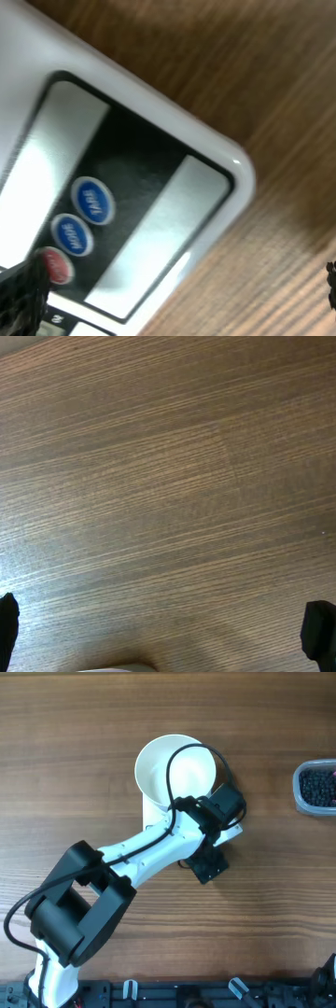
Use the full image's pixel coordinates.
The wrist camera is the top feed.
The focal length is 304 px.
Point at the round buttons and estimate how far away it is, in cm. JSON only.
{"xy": [91, 201], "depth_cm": 8.5}
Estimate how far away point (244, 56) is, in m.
0.088
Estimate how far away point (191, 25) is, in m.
0.086
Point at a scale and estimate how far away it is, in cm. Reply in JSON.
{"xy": [111, 187], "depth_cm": 8.4}
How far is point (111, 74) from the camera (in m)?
0.073
